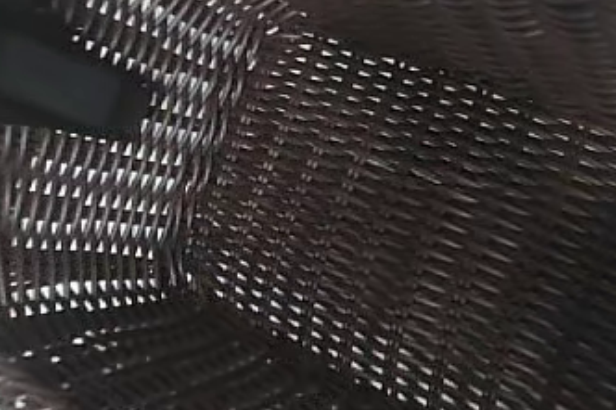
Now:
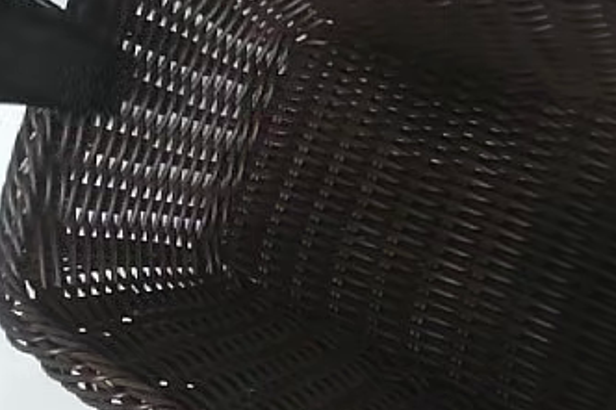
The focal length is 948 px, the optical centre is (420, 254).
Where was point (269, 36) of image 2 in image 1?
[237, 28]
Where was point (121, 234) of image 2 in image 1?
[74, 246]
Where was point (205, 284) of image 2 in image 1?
[166, 299]
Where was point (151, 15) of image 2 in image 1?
[103, 8]
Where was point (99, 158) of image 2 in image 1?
[48, 164]
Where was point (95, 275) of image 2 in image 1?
[45, 291]
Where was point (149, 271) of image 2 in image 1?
[105, 285]
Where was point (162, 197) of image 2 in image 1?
[120, 205]
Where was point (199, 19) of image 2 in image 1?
[159, 11]
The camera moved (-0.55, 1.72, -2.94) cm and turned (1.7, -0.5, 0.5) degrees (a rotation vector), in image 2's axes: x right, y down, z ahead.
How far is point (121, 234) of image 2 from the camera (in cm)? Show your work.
Match in image 1: (74, 246)
Lens distortion: small
With the camera's turn undone = (74, 246) rotated by (-1.7, 0.5, -0.5) degrees = (83, 277)
Parallax in y = 277 - 234 = 43 px
Pixels from centre = 277 - 254 = 23 px
Depth = (focal length × move down - pixels from centre × move ahead) / parallax = (948 × 1.72 - 23 × (-2.94)) / 43 = (1630.56 - (-67.62)) / 43 = 1698.18 / 43 = 39.5 cm
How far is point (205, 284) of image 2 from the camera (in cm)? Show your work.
Match in image 1: (166, 299)
Lens distortion: small
With the camera's turn undone = (166, 299) rotated by (-1.7, 0.5, -0.5) degrees = (175, 329)
Parallax in y = 329 - 284 = 45 px
Pixels from centre = 329 - 254 = 75 px
Depth = (focal length × move down - pixels from centre × move ahead) / parallax = (948 × 1.72 - 75 × (-2.94)) / 45 = (1630.56 - (-220.5)) / 45 = 1851.06 / 45 = 41.1 cm
